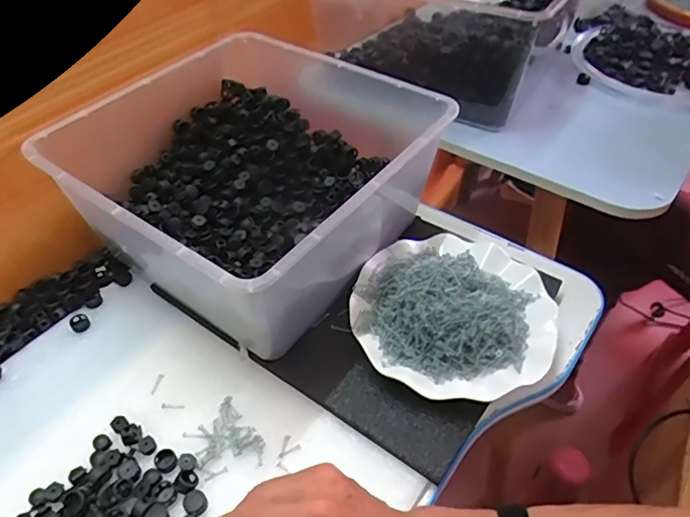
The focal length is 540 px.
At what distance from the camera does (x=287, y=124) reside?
654 mm

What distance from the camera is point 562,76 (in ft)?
2.47

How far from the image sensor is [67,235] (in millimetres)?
596

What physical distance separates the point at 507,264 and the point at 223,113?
0.37 m

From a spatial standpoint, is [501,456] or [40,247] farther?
[501,456]

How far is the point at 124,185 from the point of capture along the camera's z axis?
22.76 inches

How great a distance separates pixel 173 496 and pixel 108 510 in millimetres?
46

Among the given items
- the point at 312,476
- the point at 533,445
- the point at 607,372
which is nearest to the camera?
the point at 312,476

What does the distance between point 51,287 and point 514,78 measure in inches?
21.22

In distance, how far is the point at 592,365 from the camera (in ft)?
4.23

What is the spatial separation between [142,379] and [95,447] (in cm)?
6.9

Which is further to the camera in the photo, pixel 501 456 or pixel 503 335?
pixel 501 456

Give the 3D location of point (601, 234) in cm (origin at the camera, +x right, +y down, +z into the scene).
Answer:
(39.2, -3.6, 83.1)

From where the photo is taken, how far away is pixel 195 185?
24.13 inches

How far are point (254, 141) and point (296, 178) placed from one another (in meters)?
0.08

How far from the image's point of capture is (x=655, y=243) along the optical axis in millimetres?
779

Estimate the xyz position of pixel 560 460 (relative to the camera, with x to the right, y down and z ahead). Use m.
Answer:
(0.330, 0.310, 0.834)

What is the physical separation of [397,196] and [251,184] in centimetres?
17.8

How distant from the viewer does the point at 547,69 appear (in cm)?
73.2

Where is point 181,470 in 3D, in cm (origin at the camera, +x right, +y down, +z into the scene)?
(-12.9, 16.7, 42.8)

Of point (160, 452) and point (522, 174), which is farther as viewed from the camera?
point (522, 174)

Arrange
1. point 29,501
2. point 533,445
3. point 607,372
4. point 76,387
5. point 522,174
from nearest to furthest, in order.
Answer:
1. point 29,501
2. point 76,387
3. point 522,174
4. point 533,445
5. point 607,372

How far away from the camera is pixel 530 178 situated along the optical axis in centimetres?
60.1
